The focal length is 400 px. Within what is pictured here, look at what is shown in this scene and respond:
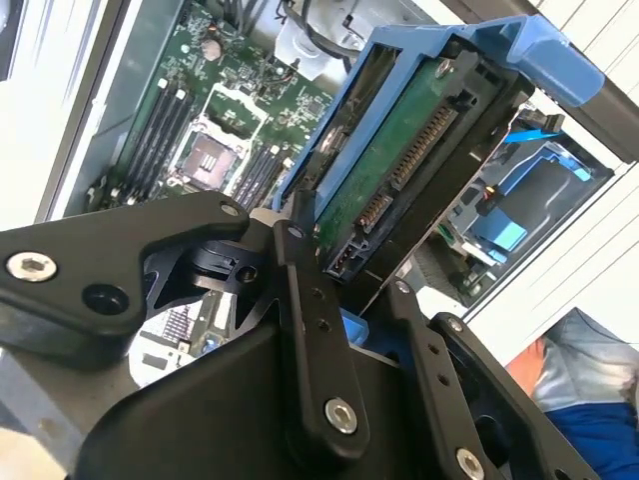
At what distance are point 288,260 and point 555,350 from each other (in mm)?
1146

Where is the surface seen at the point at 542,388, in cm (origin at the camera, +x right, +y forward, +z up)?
(55.9, 97.4, -37.3)

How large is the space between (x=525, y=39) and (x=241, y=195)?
1.449ft

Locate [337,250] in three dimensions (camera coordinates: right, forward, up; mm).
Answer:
(6, 123, -4)

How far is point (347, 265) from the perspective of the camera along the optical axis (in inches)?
4.88

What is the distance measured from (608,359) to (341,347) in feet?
4.019

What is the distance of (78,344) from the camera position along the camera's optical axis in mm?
61

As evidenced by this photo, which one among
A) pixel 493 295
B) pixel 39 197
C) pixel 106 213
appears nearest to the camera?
pixel 106 213

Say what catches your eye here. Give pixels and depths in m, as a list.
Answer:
- disk (399, 165): 0.113 m

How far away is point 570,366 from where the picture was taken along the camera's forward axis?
0.998 metres

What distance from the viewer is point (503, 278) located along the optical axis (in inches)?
16.13

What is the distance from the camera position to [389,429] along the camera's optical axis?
7.7 centimetres

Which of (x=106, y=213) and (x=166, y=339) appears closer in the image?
(x=106, y=213)

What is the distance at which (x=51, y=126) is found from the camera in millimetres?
483

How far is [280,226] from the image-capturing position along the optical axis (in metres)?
0.117

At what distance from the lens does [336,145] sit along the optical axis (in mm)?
167

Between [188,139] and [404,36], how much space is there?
0.377 meters

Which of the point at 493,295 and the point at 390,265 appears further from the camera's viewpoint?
the point at 493,295
